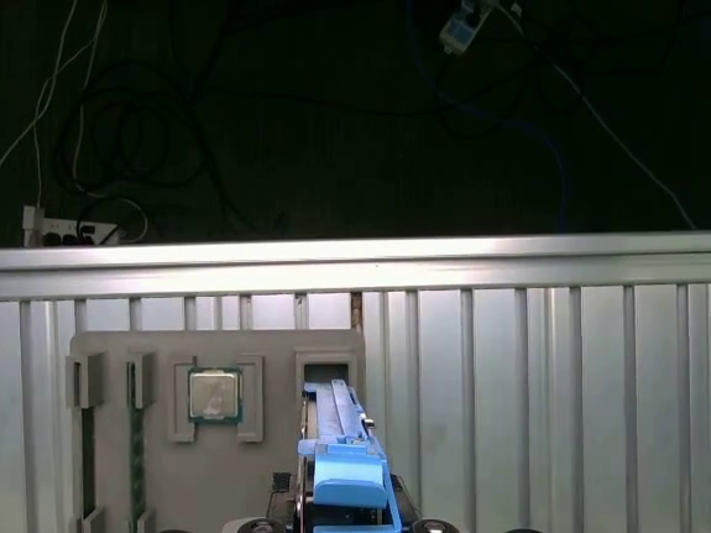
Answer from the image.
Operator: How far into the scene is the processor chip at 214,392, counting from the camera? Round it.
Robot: Roughly 33 cm from the viewpoint.
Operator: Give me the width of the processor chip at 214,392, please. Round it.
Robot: About 3 cm.
